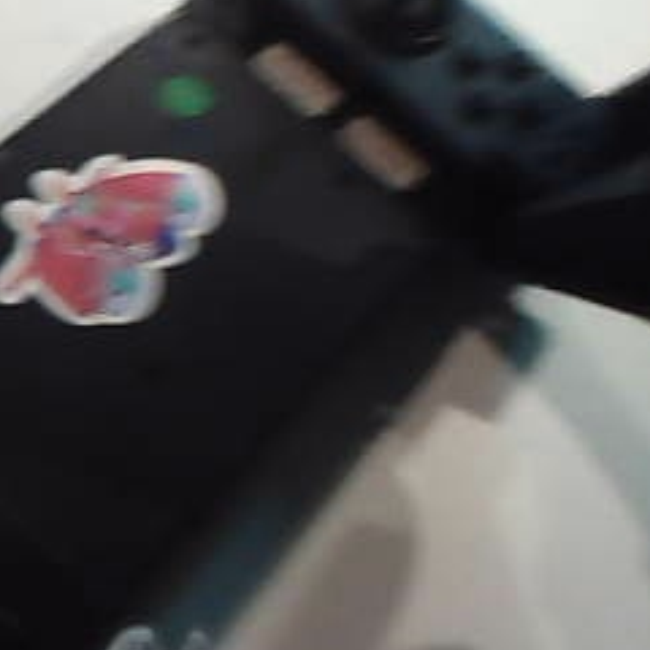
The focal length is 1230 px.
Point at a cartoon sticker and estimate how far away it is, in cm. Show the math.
Pixel: (123, 220)
Edge pixels: (4, 221), (194, 254)
Apparent span = √((194 - 4)² + (254 - 221)²) = 193 px
Real span ≈ 3.8 cm
Distance = focal length · real span / apparent span = 1230 · 3.8 / 193 = 24.2 cm
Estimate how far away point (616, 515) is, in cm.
29.9
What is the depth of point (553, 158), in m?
0.279
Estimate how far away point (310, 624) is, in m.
0.255
